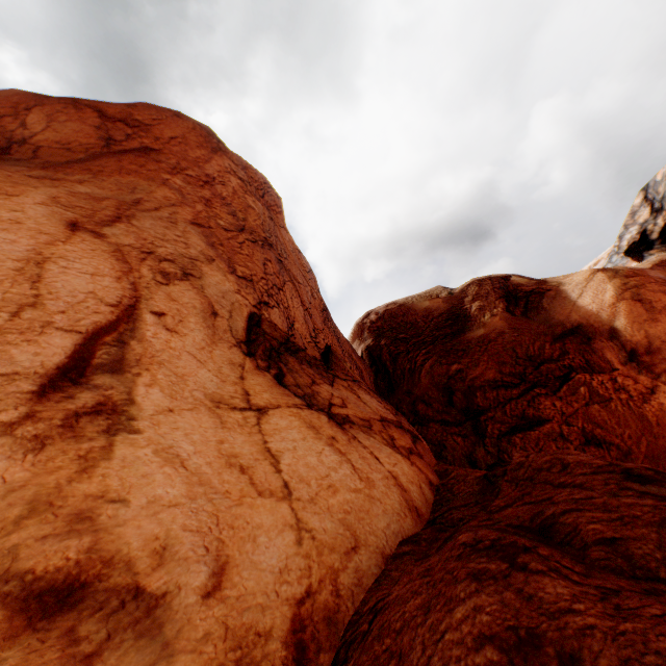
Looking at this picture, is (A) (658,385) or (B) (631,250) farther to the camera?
(B) (631,250)

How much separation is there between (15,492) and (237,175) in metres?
10.4

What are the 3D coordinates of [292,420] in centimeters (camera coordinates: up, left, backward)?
(-152, 69, -577)

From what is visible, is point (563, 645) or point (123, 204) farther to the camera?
point (123, 204)

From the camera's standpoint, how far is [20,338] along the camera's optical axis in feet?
14.0

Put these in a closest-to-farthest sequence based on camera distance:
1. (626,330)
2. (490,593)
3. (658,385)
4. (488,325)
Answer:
(490,593) < (658,385) < (626,330) < (488,325)

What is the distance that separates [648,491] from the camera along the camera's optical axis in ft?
10.8

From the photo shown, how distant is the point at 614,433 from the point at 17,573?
17104mm

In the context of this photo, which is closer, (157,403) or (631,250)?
(157,403)

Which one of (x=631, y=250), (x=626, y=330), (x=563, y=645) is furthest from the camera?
(x=631, y=250)

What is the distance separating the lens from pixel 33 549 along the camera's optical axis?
10.0 feet

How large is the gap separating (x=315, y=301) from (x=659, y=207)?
95.8 feet

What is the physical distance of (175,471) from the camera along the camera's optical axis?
13.0 ft

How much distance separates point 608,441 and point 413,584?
14.0 m

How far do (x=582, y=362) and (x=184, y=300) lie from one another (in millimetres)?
15461

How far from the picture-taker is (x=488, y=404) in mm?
15031

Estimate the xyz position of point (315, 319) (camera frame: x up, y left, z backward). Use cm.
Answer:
(47, 62, -1202)

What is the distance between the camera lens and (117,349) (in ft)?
16.1

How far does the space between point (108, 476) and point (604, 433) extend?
16336 millimetres

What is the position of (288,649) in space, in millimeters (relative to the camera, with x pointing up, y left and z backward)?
(-3245, 453, -3410)

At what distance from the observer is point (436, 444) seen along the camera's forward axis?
16094 mm

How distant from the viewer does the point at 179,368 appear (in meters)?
5.36

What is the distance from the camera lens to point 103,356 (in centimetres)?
473
